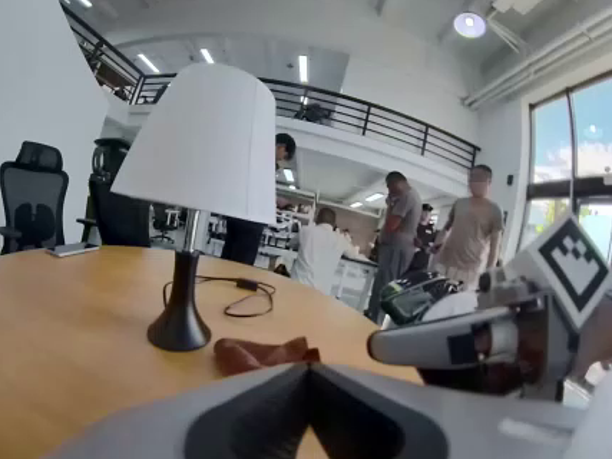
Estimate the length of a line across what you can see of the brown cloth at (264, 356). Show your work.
Real size ≈ 13.8 cm
Opposite edges: (215, 357), (319, 355)
Size in pixels = sqrt((319 - 215)^2 + (357 - 355)^2) = 104 px
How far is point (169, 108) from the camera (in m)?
0.18
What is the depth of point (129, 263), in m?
0.54
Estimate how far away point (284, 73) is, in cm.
354.0
